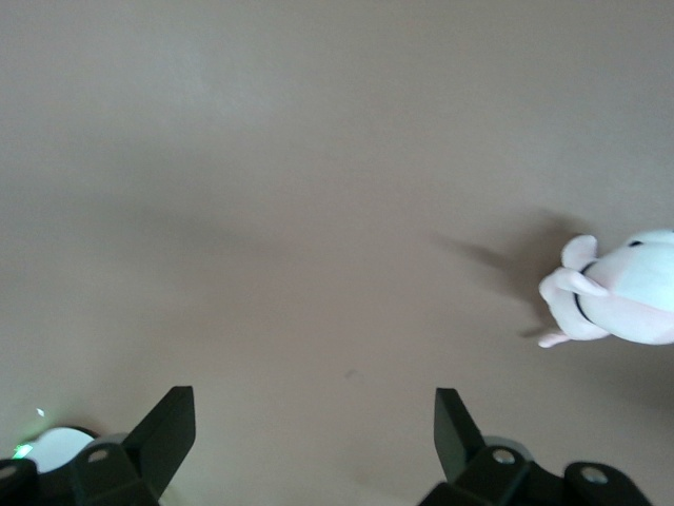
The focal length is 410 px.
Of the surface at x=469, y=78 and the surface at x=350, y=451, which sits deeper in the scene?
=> surface at x=350, y=451
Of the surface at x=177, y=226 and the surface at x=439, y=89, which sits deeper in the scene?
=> surface at x=177, y=226
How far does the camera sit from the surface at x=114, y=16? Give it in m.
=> 0.513
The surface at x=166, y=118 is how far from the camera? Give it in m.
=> 0.532
